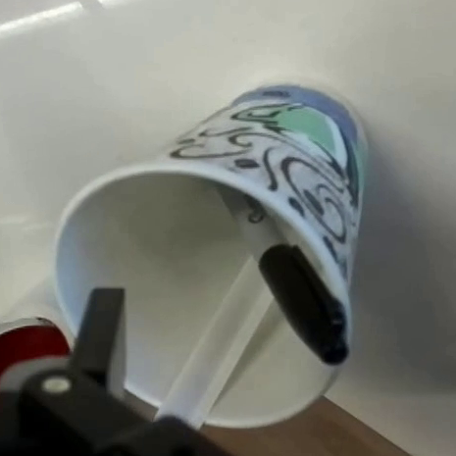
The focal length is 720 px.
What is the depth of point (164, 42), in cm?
28.8
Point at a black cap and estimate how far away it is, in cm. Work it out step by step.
Pixel: (303, 305)
Edges: (286, 318), (328, 288)
Span in pixels = sqrt((328 - 286)^2 + (318 - 288)^2) = 52 px
True span ≈ 1.3 cm
Distance from the camera = focal length * true span / span in pixels = 720 * 1.3 / 52 = 18.0 cm
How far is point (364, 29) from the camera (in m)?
0.257
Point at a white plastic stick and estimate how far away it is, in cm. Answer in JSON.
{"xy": [214, 348], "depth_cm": 21.4}
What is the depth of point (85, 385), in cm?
11.6
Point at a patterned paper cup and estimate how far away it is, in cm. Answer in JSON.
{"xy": [278, 154], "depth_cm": 20.1}
